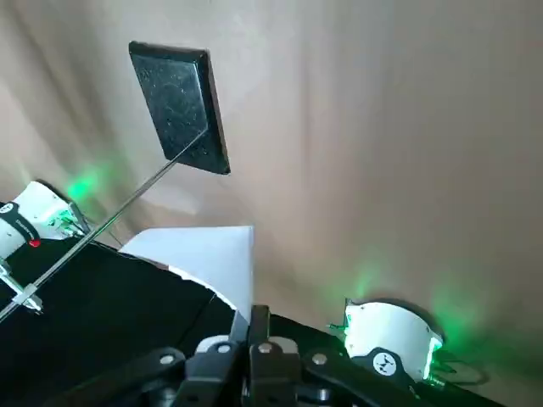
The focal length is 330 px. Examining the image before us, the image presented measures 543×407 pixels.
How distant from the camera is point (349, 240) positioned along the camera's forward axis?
1.847 ft

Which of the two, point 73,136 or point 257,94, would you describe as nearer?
point 257,94

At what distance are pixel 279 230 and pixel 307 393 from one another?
1.737 feet

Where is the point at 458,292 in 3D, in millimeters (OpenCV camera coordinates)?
(303, 144, 532)

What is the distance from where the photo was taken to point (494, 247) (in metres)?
0.442

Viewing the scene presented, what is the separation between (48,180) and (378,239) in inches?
37.82

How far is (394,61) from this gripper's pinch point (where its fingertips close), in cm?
30.8

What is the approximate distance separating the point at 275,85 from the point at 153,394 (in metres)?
0.390

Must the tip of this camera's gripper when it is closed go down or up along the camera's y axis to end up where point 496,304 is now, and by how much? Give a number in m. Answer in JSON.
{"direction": "down", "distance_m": 0.103}

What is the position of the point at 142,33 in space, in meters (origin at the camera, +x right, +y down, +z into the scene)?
(-0.182, -0.241, 0.458)

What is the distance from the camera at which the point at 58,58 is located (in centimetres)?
57.4

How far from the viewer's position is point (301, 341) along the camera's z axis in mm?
850

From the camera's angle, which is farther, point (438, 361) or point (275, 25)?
point (438, 361)

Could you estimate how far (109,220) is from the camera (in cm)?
45.2

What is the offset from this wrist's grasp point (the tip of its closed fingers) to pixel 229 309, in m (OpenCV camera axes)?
(-0.118, 0.252, 0.811)

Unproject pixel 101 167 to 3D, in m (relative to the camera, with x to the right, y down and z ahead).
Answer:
(-0.406, -0.089, 0.775)

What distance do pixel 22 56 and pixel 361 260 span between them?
0.737 m

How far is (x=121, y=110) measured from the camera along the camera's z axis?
596mm

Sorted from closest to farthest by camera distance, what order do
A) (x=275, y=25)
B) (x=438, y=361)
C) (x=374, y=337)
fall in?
(x=275, y=25)
(x=374, y=337)
(x=438, y=361)

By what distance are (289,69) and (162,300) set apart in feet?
2.780

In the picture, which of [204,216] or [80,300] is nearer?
[204,216]

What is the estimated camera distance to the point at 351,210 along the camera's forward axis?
0.513 metres

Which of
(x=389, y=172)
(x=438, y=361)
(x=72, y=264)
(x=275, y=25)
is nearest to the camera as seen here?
(x=275, y=25)

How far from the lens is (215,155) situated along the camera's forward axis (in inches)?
21.48

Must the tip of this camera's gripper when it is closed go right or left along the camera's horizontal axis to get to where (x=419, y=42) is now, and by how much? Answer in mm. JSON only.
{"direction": "right", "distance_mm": 152}

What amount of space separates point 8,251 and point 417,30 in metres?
1.126

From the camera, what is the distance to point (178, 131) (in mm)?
542
